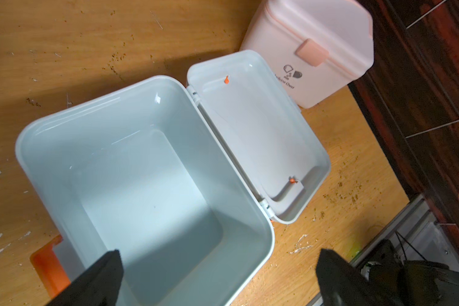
What's the depth to the lid at (274, 149)? Report lengths in cm. 29.8 cm
Looking down from my wrist, is the lid at (274, 149) off to my left? Reply YES or NO. NO
